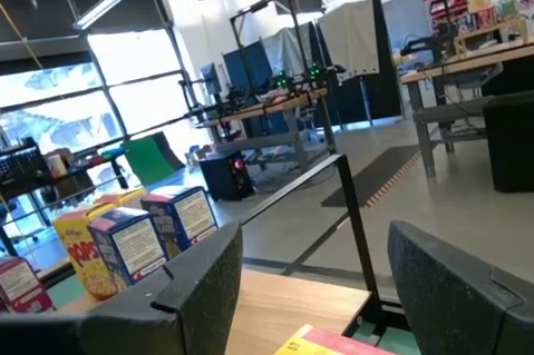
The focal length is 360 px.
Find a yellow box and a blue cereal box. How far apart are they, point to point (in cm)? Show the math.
Yellow box: at (73, 222), depth ≈ 43.4 cm
Blue cereal box: at (134, 255), depth ≈ 35.2 cm
Offset across the image ≈ 11.3 cm
Depth offset = 43.4 − 35.2 = 8.2 cm
Distance = √(offset across the image² + depth offset²) = √(11.3² + 8.2²) = 14.0 cm
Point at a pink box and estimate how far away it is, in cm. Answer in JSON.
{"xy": [8, 279], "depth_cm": 48.3}
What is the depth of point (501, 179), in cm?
226.2
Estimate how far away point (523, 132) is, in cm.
209.3
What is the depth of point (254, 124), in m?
3.930
